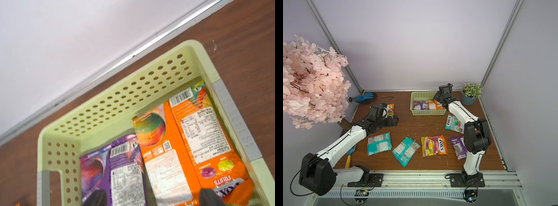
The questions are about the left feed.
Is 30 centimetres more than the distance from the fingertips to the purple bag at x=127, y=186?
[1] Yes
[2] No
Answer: 1
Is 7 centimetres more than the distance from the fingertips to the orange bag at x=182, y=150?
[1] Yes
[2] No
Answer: 2
